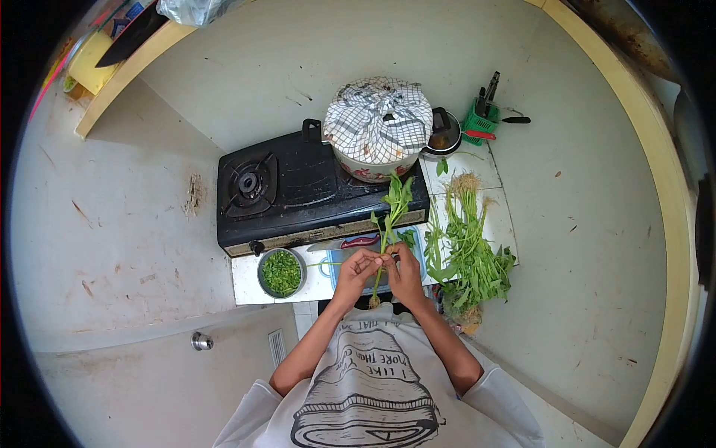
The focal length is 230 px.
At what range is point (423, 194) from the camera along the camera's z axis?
0.66 meters

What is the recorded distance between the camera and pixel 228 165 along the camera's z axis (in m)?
0.72

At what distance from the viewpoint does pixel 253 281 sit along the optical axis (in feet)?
2.46

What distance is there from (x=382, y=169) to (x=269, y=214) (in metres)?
0.38

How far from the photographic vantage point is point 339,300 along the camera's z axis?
1.423ft

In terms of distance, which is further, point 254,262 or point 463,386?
point 254,262

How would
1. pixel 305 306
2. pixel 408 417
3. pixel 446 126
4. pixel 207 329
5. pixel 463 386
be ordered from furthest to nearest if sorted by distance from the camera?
pixel 305 306 → pixel 207 329 → pixel 446 126 → pixel 463 386 → pixel 408 417

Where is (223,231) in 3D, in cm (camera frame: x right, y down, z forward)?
(-47.6, -0.4, 67.6)

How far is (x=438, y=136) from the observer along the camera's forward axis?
77.4 centimetres

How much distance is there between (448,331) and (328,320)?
9.82 inches

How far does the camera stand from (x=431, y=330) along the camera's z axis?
431 millimetres

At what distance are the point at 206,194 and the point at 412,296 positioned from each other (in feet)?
2.44

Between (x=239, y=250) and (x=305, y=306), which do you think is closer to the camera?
(x=239, y=250)

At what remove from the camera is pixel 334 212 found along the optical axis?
66.0cm

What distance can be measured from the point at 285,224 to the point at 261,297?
0.943ft

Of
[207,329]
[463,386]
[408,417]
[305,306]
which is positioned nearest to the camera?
[408,417]

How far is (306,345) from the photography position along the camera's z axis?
41.1cm

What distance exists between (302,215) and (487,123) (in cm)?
69.7

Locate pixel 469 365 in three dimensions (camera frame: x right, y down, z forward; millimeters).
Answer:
(215, 270, 373)

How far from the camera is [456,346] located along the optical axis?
0.40 metres

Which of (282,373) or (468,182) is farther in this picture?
(468,182)

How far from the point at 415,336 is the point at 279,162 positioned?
2.124ft

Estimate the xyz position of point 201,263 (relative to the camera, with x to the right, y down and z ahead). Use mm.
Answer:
(-525, 100, 604)
